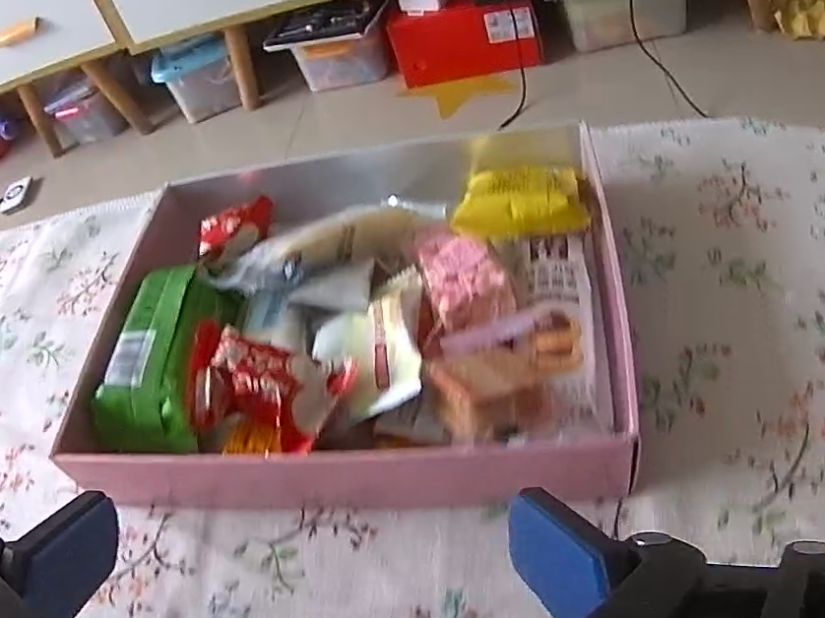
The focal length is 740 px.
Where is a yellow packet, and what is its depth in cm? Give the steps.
Pixel: (536, 197)
Edge pixels: (456, 207), (580, 196)
Size in the image = sqrt((580 - 456)^2 + (207 - 196)^2) = 124 px
True size: about 5.8 cm
Depth = focal length * true size / size in the image = 740 * 5.8 / 124 = 34.6 cm
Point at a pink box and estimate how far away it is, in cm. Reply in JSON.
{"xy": [596, 468], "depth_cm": 25.2}
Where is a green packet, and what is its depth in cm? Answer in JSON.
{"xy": [142, 398], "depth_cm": 33.1}
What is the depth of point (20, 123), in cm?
136.6
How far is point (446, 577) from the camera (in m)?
0.27
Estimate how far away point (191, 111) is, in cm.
127.1
